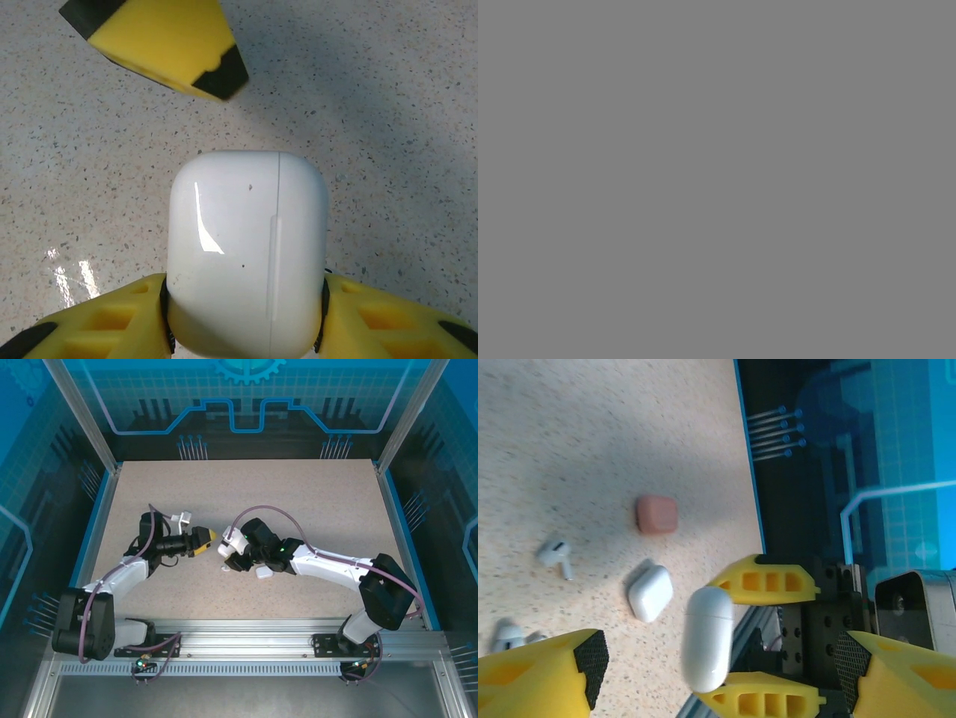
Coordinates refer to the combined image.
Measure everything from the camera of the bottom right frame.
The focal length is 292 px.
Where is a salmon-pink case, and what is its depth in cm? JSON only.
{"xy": [655, 514], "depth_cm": 30.8}
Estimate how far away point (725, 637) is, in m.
0.12
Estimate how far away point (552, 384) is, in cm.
23.2
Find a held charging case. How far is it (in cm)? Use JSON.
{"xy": [708, 637], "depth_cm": 11.7}
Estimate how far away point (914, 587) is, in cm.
11.4
